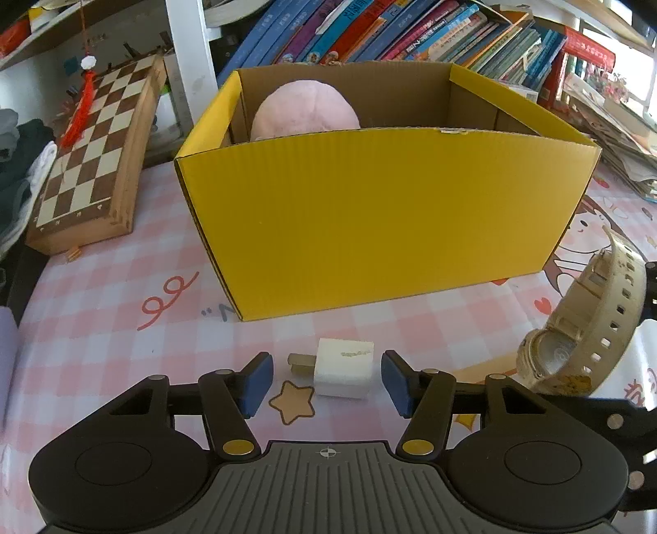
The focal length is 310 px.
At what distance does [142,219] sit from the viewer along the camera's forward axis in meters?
0.278

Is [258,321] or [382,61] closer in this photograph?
[258,321]

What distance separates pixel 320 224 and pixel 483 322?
12.8 centimetres

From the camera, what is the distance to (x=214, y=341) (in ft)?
0.608

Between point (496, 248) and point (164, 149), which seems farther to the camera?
point (164, 149)

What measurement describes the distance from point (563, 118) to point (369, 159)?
1.962ft

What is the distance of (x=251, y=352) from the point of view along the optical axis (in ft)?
0.592

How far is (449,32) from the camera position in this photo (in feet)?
1.104

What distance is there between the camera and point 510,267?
0.641ft

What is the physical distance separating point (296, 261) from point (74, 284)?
0.242m

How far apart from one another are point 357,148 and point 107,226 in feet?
0.854

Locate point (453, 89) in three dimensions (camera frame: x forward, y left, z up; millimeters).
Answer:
(267, -136, 213)

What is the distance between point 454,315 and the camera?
0.625 feet

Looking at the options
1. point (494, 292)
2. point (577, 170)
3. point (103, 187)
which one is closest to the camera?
point (577, 170)

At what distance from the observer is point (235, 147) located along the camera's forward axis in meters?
0.105

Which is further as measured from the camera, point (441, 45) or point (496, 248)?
point (441, 45)

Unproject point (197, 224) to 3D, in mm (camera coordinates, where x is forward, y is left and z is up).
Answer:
(130, 61, 27)

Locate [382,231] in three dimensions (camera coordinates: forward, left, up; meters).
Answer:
(0.150, -0.027, 0.026)

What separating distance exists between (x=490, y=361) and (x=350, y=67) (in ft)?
0.945

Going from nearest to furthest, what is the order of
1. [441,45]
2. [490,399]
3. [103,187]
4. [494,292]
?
[490,399] → [494,292] → [103,187] → [441,45]

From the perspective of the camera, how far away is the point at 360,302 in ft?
0.646

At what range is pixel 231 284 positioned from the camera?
0.164m

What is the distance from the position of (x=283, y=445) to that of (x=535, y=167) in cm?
16.8
